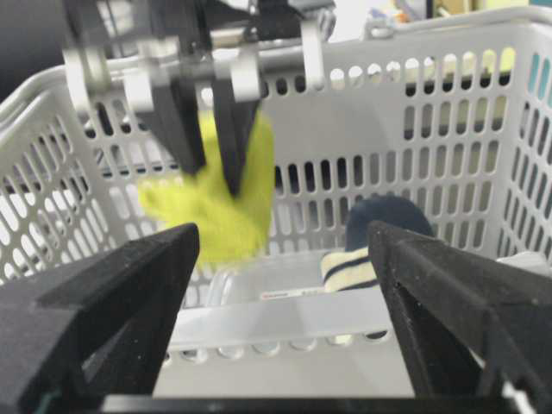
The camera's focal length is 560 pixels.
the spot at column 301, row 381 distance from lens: 27.0 cm
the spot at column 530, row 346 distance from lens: 8.0 cm
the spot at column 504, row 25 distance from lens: 42.4 cm
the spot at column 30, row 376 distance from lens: 7.9 cm
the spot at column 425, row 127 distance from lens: 49.5 cm
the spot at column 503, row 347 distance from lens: 8.8 cm
